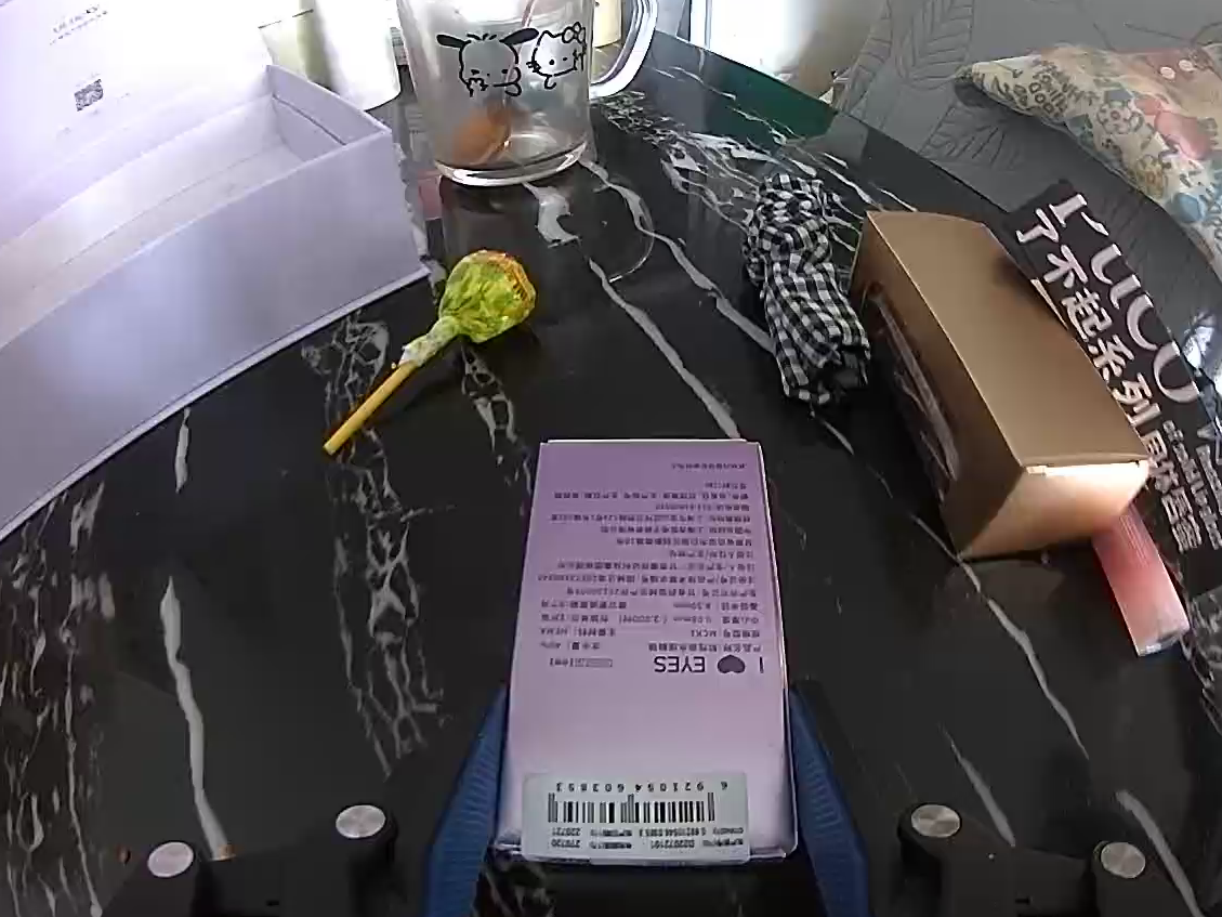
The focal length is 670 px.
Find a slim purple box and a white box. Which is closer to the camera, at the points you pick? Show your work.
Slim purple box: at (645, 743), depth: about 10.9 cm
White box: at (158, 205), depth: about 28.0 cm
Depths: 10.9 < 28.0
Closer to the camera: slim purple box
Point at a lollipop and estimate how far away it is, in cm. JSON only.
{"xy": [489, 293], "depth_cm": 17.9}
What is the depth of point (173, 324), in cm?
16.3
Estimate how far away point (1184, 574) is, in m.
0.133
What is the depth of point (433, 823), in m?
0.078
